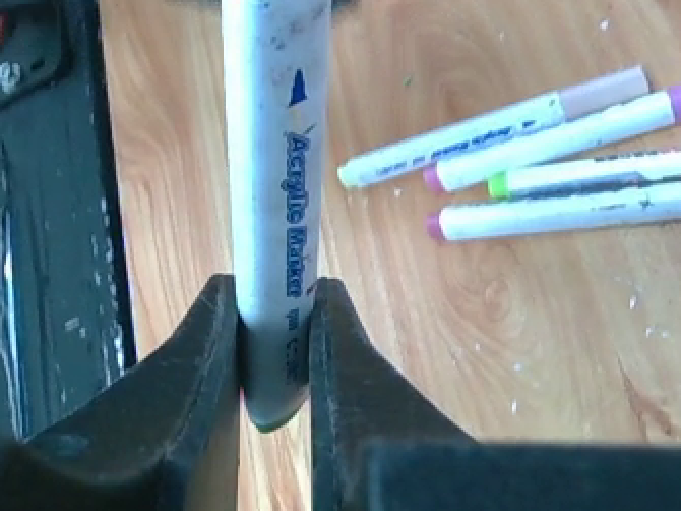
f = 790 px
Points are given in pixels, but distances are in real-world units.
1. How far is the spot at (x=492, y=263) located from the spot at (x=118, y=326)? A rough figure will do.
Roughly 18cm.
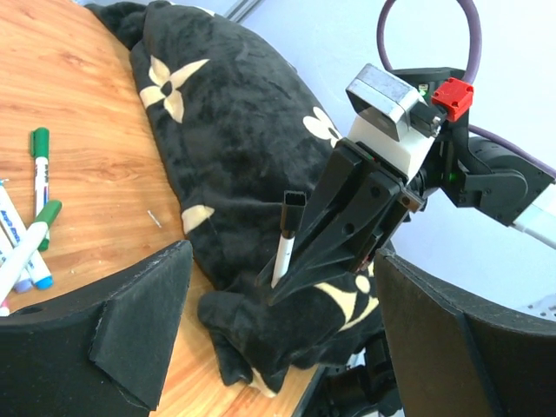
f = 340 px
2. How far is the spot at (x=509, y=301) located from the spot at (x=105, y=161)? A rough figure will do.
Roughly 73cm.
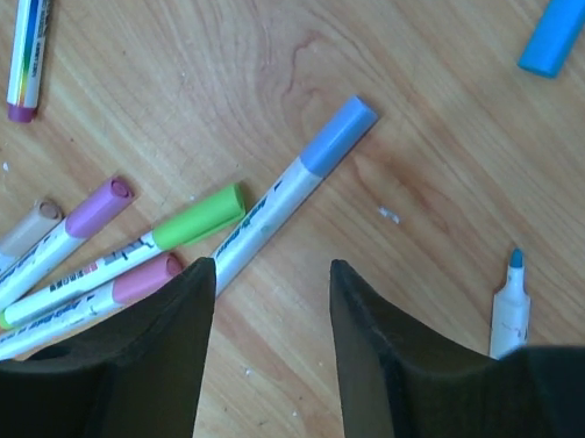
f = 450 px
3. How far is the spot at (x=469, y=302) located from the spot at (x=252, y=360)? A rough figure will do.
Roughly 10cm.
